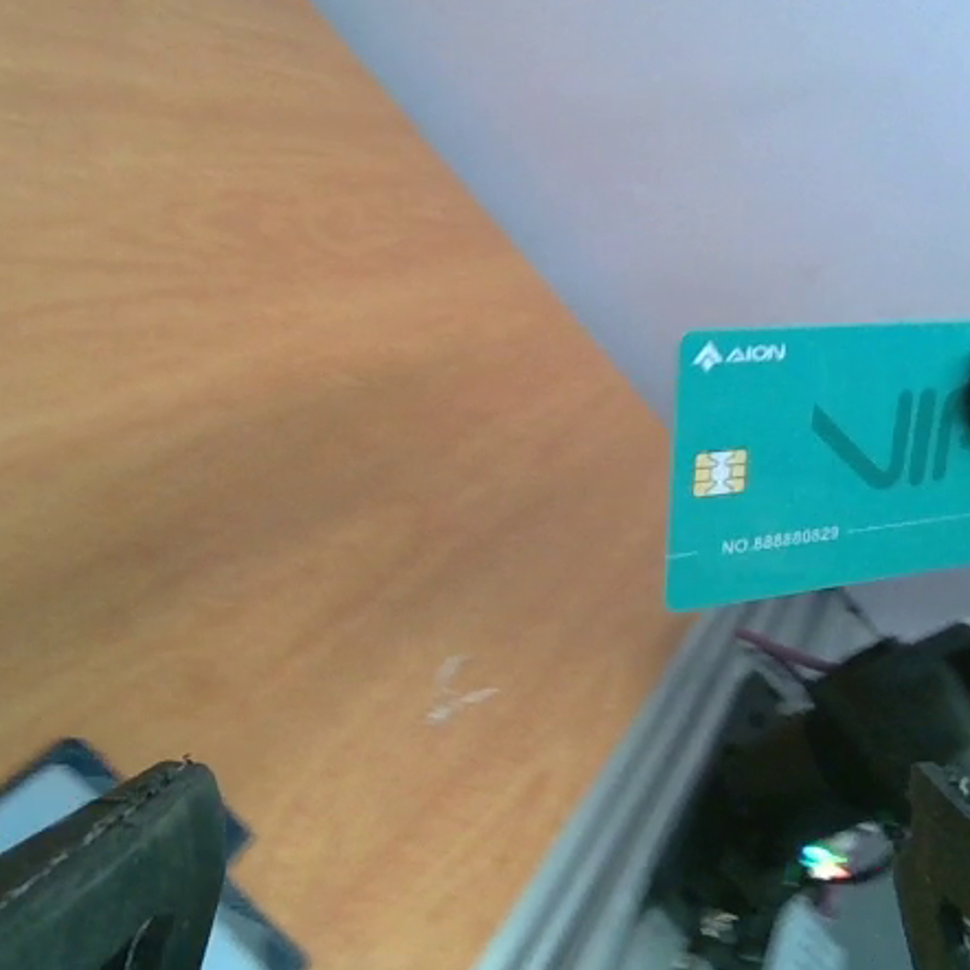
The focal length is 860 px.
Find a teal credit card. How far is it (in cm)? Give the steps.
Position in the image: (830, 461)
Opposite edges: (849, 325), (859, 580)
Apparent size = √((859 - 849)² + (580 - 325)²) = 255 px
Physical size ≈ 5.1 cm
Depth = focal length × physical size / apparent size = 860 × 5.1 / 255 = 17.2 cm
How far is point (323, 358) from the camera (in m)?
0.45
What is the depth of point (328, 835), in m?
0.30
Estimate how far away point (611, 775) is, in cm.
41.6
